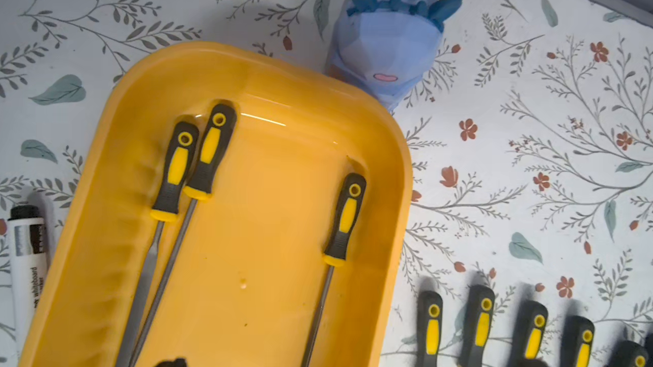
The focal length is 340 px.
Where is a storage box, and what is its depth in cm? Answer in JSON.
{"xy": [248, 60], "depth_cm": 18.5}
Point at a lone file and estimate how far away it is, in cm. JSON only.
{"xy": [346, 217], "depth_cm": 23.3}
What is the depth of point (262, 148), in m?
0.243
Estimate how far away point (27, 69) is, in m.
0.223
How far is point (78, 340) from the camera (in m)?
0.182
